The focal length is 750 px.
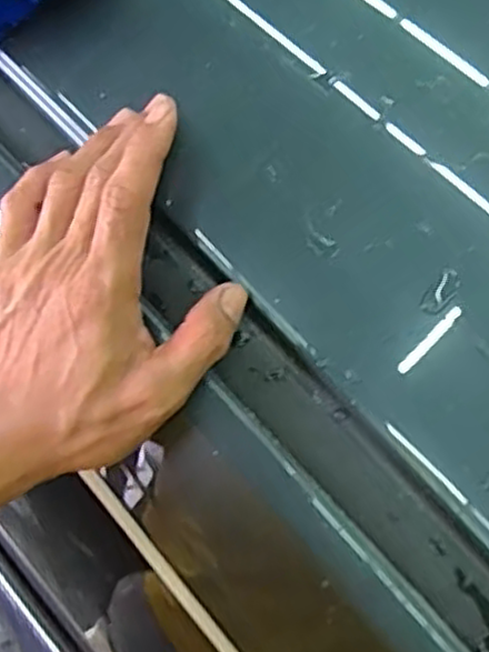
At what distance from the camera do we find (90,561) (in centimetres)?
113.9

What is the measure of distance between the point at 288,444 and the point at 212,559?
0.066 m

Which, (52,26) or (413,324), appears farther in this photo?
(52,26)

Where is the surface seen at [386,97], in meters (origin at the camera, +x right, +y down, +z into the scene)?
(0.070, -0.113, 0.359)

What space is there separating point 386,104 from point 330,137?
3.2cm

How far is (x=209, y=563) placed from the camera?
1.210ft

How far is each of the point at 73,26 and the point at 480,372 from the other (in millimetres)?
278

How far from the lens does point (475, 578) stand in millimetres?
337

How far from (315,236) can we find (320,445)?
3.80 inches

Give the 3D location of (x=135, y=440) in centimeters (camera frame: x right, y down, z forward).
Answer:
(-4.8, 4.9, 33.6)

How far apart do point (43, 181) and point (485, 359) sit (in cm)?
22.2

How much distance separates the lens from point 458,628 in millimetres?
336

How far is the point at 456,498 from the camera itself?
0.338 meters

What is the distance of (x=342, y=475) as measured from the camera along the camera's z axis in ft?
1.135

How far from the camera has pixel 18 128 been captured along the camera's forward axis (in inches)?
15.44

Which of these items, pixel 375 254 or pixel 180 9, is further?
pixel 180 9

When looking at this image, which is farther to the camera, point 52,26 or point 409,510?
point 52,26

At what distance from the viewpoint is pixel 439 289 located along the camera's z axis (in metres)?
0.343

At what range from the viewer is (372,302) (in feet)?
1.142

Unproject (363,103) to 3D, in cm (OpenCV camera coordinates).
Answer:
(5.9, -10.9, 35.7)

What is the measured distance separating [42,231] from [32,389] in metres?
0.072
